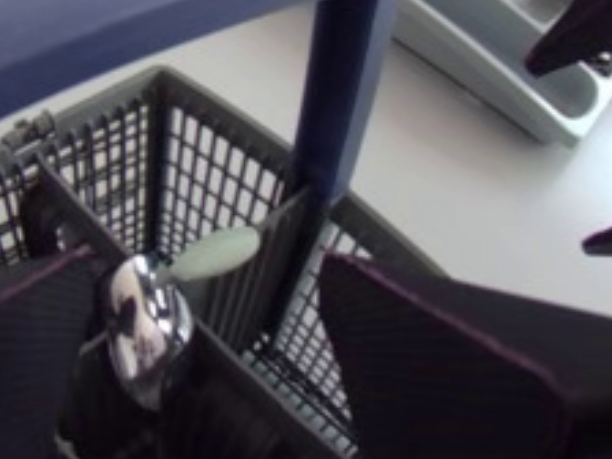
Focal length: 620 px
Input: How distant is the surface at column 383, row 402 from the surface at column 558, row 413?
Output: 4.0 centimetres
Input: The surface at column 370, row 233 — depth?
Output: 19.1 centimetres
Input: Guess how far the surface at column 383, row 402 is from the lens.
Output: 8.6 centimetres
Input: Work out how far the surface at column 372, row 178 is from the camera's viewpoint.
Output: 36.8 centimetres
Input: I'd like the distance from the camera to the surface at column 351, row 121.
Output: 16.3 centimetres
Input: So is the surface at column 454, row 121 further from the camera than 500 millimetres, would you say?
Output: no
